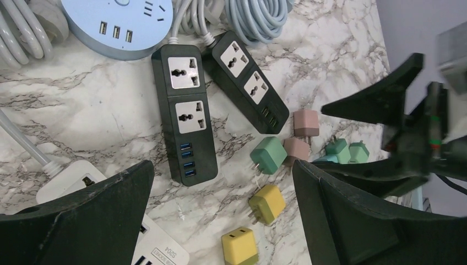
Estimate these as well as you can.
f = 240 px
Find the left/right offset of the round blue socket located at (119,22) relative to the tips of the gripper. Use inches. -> For the round blue socket located at (119,22): 4.3 in left.
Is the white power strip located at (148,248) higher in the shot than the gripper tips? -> No.
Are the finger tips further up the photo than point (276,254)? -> Yes.
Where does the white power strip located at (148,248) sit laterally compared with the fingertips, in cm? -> 8.1 cm left or so.
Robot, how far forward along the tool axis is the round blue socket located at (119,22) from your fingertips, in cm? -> That'd be 16.2 cm.
